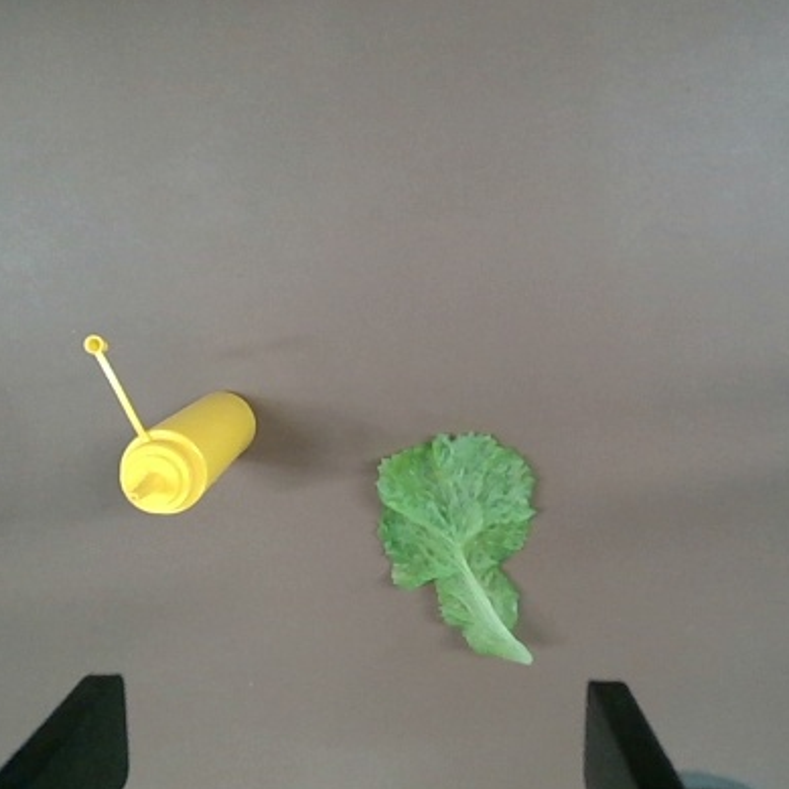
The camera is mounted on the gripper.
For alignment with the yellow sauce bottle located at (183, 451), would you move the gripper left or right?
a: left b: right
a
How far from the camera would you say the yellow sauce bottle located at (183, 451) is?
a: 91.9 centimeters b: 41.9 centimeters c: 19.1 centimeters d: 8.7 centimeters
b
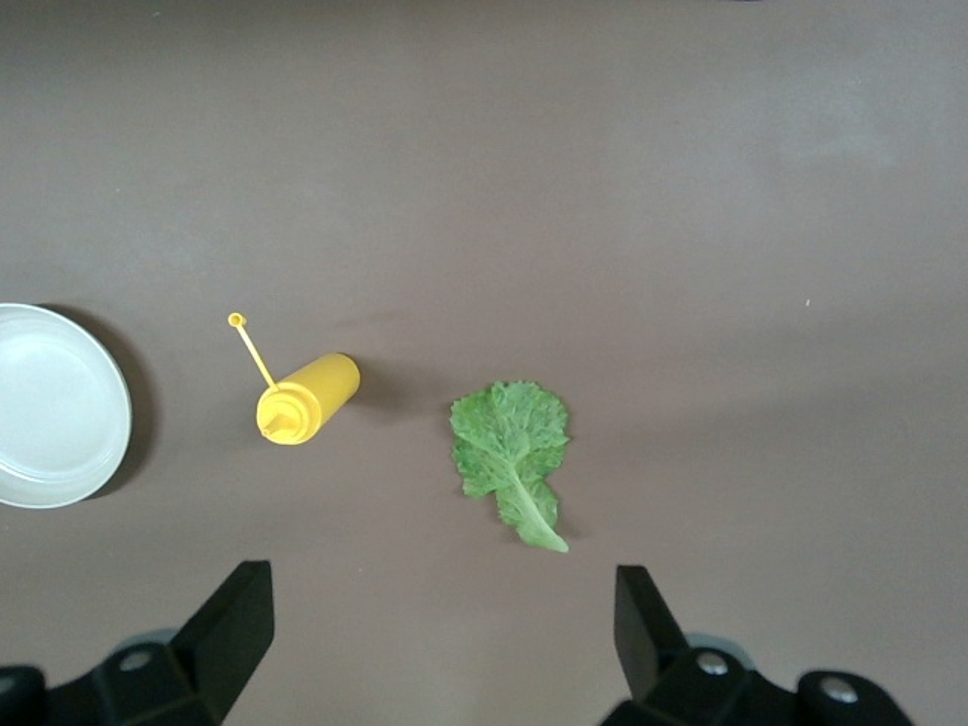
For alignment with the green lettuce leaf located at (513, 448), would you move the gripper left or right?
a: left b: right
b
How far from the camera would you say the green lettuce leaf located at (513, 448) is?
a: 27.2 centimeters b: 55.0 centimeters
b
